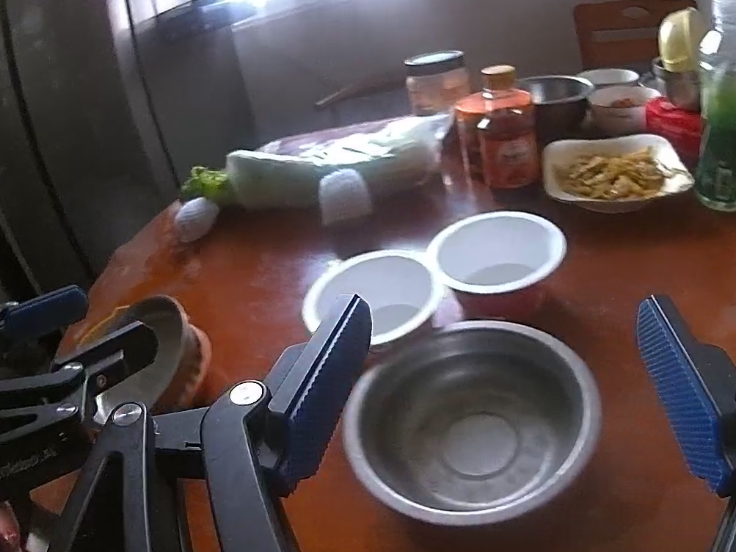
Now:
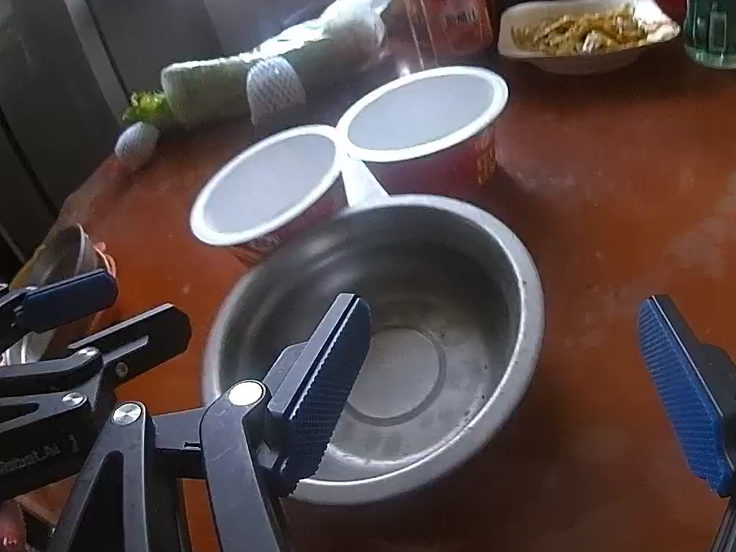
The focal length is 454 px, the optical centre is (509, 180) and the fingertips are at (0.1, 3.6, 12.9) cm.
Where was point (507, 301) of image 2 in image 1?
[571, 399]
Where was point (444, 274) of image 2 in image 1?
[519, 378]
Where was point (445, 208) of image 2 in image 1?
[520, 332]
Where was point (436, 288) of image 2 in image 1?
[513, 387]
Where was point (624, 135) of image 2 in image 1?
[644, 271]
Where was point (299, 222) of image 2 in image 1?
[408, 336]
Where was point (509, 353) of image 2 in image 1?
[575, 435]
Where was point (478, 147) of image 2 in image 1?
[541, 283]
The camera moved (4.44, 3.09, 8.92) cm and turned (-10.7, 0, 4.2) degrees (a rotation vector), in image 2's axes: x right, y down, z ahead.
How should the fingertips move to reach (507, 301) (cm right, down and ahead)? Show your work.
In image 1: (571, 399)
Lens distortion: too large to triangulate
Depth ≈ 17.2 cm
Right of the camera = (x − centre x) × depth / focal length = (507 − 509) × 17.2 / 454 = -0.1 cm
Down from the camera = (y − centre y) × depth / focal length = (301 − 180) × 17.2 / 454 = 4.6 cm
Offset = (right, down, depth) − fingertips = (-0.1, 4.6, 17.2) − (0.1, 3.6, 12.9) = (-0.2, 1.0, 4.3) cm
Is that point where the fingertips would close? no
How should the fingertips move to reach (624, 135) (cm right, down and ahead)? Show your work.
In image 1: (644, 271)
Lens distortion: too large to triangulate
Depth ≈ 30.1 cm
Right of the camera ≈ 7.8 cm
Down from the camera ≈ -3.1 cm
Offset = (right, down, depth) − fingertips = (7.8, -3.1, 30.1) − (0.1, 3.6, 12.9) = (7.7, -6.7, 17.2) cm
Is that point where the fingertips would close? no
